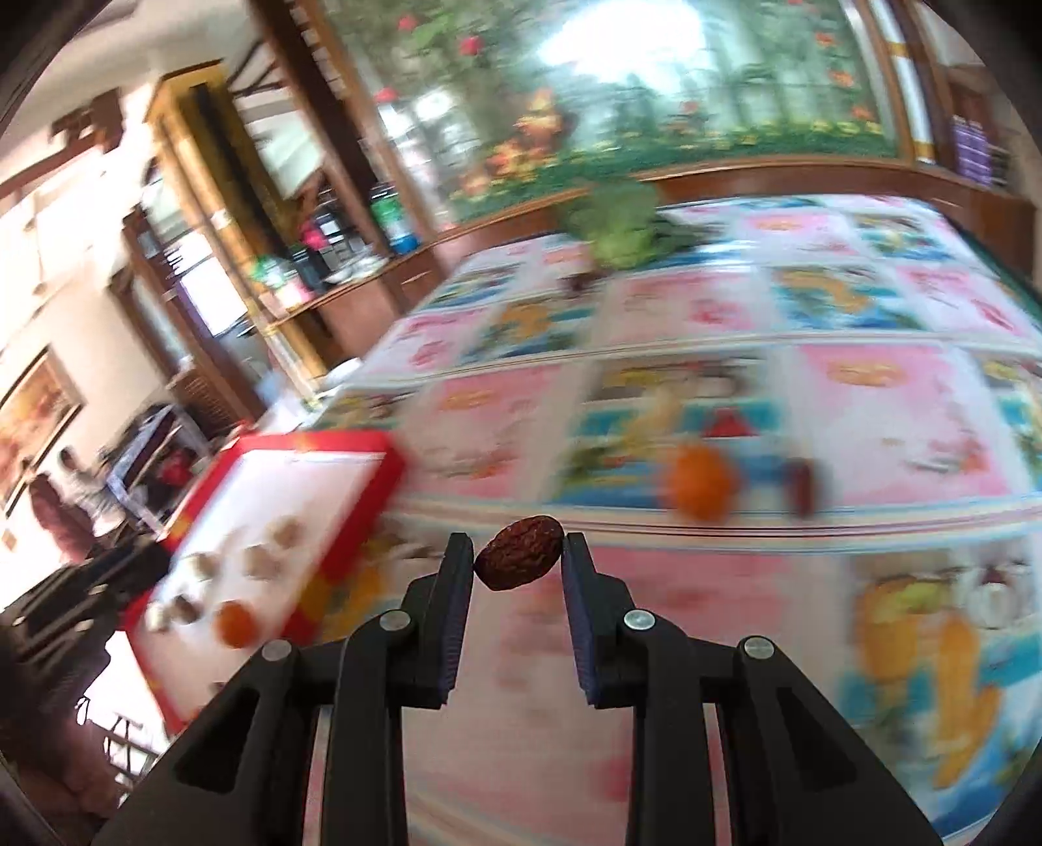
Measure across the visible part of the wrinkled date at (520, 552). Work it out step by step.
Actual size ~ 1.9 cm
Edge pixels: (507, 526), (534, 581)
Size in the image = sqrt((534 - 507)**2 + (581 - 526)**2) = 61 px
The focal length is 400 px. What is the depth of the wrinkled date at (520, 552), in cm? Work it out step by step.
Distance from the camera = focal length * actual size / size in the image = 400 * 1.9 / 61 = 12.5 cm
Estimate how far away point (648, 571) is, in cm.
15.9
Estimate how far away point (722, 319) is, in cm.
26.8
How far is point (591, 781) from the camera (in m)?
0.101
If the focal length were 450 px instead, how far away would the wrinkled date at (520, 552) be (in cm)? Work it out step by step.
Distance from the camera = focal length * actual size / size in the image = 450 * 1.9 / 61 = 14.0 cm
